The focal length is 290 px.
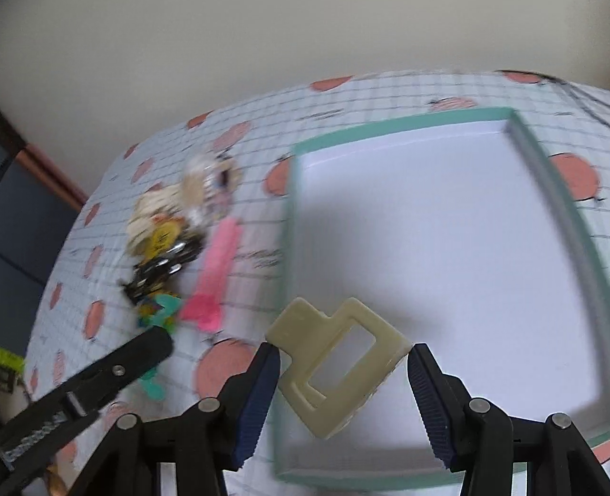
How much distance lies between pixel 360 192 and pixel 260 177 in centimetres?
13.4

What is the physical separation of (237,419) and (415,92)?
1.278 ft

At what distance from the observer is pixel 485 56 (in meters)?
0.328

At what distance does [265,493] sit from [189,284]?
0.215 meters

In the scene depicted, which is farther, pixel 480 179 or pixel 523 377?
pixel 480 179

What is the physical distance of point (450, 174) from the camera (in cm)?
23.2

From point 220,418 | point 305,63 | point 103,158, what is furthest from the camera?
point 103,158

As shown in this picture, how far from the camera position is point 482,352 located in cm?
15.3

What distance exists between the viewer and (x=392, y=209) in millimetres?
237

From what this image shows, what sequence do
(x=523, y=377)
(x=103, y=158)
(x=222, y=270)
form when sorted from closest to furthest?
1. (x=523, y=377)
2. (x=222, y=270)
3. (x=103, y=158)

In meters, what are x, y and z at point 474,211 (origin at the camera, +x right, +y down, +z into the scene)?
(0.135, -0.032, 0.205)

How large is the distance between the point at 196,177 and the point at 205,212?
0.144ft

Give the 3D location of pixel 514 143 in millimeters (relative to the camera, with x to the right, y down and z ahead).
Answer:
(203, -111, 223)

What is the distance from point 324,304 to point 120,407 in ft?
0.891

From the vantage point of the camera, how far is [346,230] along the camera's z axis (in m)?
0.244

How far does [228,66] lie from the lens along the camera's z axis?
0.494 metres

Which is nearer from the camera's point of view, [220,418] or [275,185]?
[220,418]

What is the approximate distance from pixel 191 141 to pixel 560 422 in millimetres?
591

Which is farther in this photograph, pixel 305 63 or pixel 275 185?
pixel 305 63

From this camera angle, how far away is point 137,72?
21.69 inches

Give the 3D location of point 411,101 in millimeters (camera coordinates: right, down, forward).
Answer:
(126, -186, 315)

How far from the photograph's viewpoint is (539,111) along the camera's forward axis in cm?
23.4

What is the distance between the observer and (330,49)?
0.420 m
